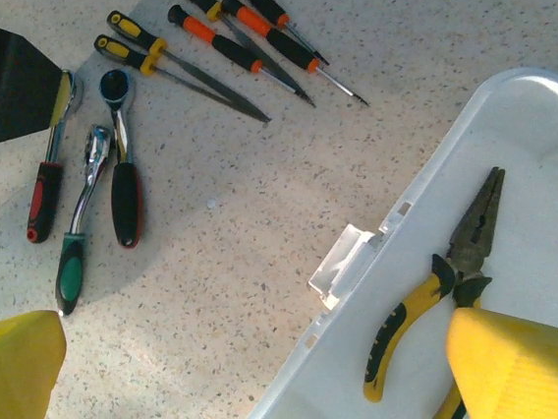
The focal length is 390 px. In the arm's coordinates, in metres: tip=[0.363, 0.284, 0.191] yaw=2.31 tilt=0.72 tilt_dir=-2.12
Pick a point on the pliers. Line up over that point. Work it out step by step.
Pliers: pixel (457, 275)
Spot straight below the gripper: (314, 294)
Error right in the image ≈ 0.087 m
Error up in the image ≈ 0.011 m
Image right, in the arm's axes = (cos(yaw), sin(yaw)) = (cos(2.31), sin(2.31)) = (-0.674, 0.739)
Image up, in the arm's axes = (-sin(yaw), cos(yaw)) = (-0.739, -0.674)
Move = error right · image right + error up · image up = 0.087 · (-0.674, 0.739) + 0.011 · (-0.739, -0.674) = (-0.067, 0.057) m
New position = tip + move = (0.363, 0.284) + (-0.067, 0.057) = (0.296, 0.341) m
Length of the move = √((-0.067)² + 0.057²) = 0.088 m
Lined up already (within 0.02 m)? 0.088 ≥ 0.02, so no
